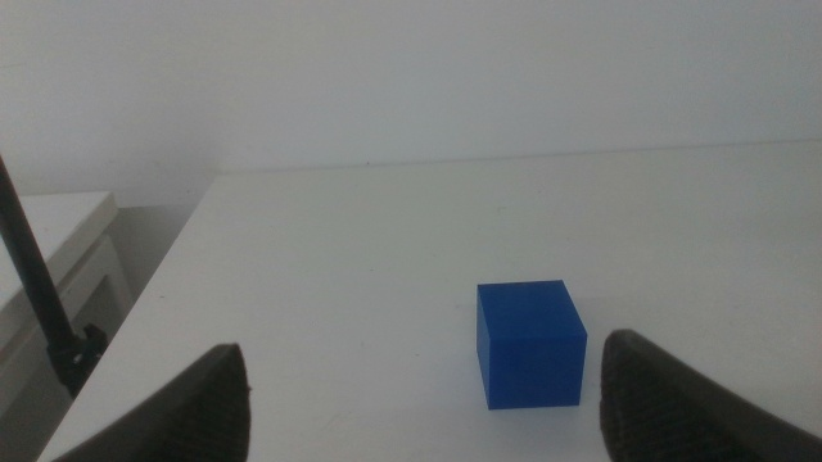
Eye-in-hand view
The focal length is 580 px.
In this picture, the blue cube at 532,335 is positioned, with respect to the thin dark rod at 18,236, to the right.
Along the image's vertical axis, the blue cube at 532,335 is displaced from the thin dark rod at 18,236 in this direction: down.
